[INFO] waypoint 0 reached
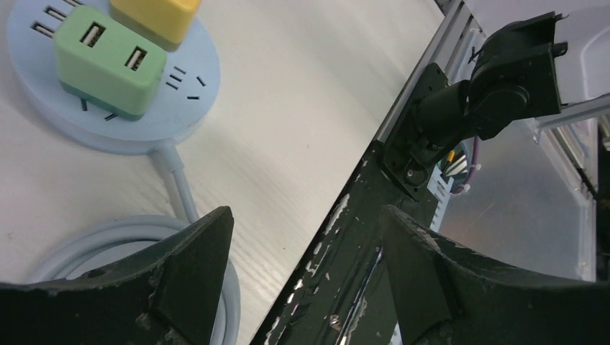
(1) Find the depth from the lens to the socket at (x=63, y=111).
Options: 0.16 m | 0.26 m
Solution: 0.16 m
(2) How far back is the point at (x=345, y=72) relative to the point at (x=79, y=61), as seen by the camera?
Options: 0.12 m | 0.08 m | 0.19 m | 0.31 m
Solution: 0.19 m
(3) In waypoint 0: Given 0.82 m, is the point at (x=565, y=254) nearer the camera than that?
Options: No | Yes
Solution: Yes
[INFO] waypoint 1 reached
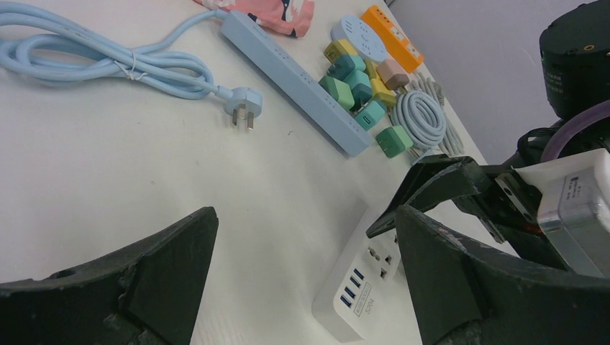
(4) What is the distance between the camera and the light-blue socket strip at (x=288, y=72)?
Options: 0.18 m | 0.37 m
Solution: 0.37 m
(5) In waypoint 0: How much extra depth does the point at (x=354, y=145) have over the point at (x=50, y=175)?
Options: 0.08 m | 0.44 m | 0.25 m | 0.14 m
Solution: 0.14 m
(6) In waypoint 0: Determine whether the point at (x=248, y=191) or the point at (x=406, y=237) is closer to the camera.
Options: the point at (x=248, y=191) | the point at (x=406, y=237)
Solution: the point at (x=406, y=237)
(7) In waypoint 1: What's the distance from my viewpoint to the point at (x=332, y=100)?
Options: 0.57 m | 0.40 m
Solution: 0.40 m
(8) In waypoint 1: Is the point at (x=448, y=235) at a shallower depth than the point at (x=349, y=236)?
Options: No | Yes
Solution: Yes
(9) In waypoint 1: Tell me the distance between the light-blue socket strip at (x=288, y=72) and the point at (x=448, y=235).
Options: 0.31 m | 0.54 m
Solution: 0.31 m
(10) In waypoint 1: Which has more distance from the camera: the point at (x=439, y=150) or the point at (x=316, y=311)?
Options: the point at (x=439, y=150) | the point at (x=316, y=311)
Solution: the point at (x=439, y=150)
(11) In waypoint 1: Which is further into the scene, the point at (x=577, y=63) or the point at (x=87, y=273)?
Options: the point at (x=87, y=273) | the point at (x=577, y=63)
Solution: the point at (x=577, y=63)
